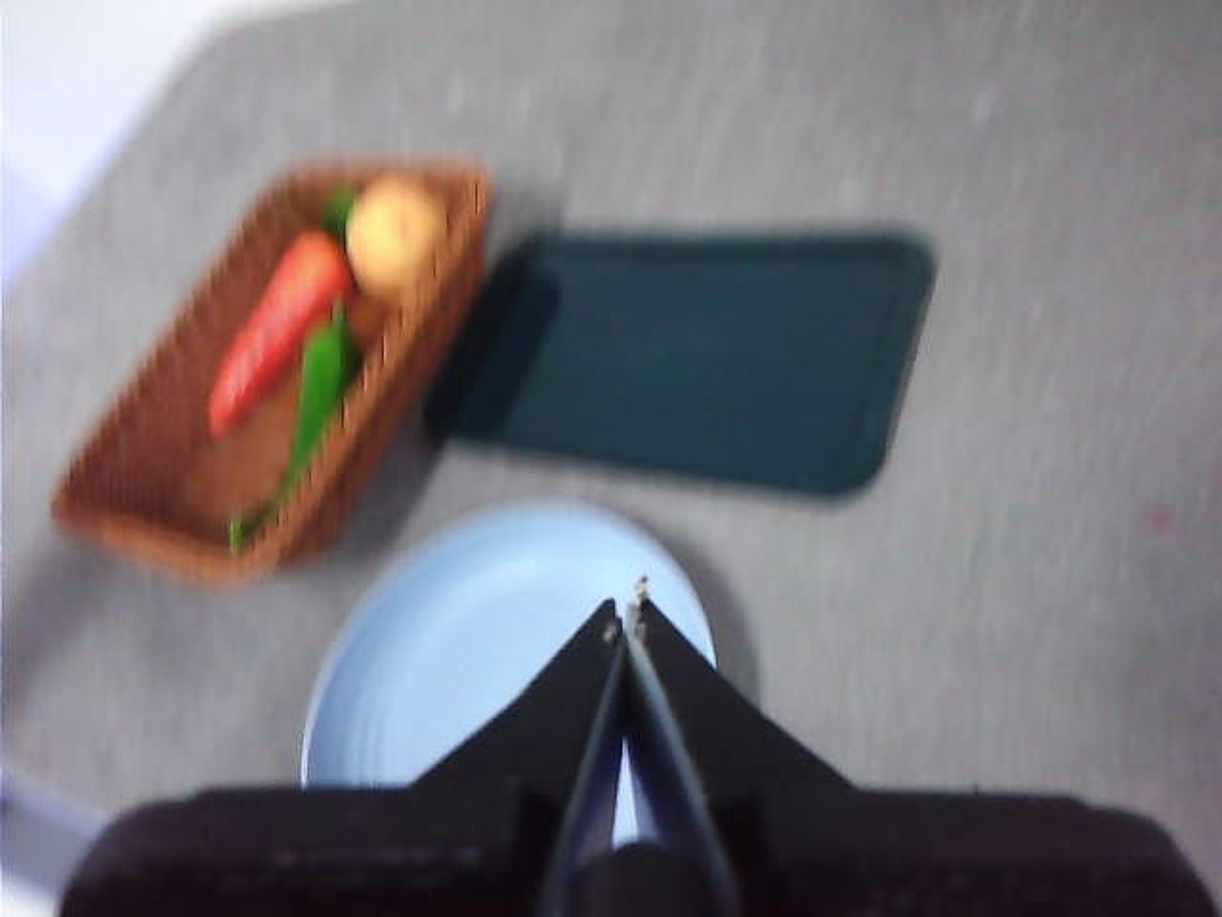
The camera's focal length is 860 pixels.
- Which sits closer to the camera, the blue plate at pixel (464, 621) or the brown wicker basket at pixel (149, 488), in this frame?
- The blue plate
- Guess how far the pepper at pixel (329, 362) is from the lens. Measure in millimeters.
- ~515 millimeters
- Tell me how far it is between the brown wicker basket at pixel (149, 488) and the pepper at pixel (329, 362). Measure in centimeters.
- ~14.0 centimeters
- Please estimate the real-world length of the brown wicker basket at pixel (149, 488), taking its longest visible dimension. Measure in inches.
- ~10.9 inches
